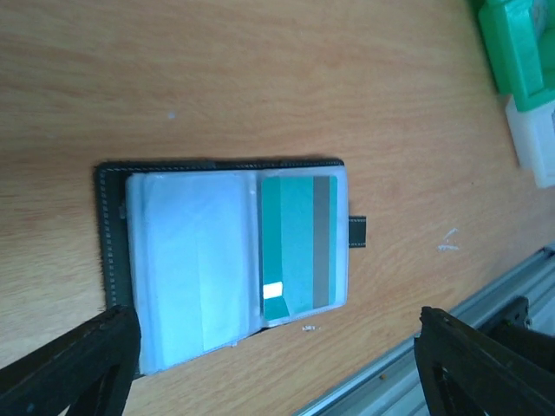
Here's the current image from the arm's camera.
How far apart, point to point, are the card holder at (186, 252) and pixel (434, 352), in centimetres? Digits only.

11.8

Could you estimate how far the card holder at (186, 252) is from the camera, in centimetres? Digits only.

16.6

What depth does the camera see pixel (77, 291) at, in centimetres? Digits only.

14.7

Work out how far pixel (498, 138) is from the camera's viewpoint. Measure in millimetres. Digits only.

398

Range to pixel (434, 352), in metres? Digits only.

0.081

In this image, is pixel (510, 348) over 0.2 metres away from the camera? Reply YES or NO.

YES

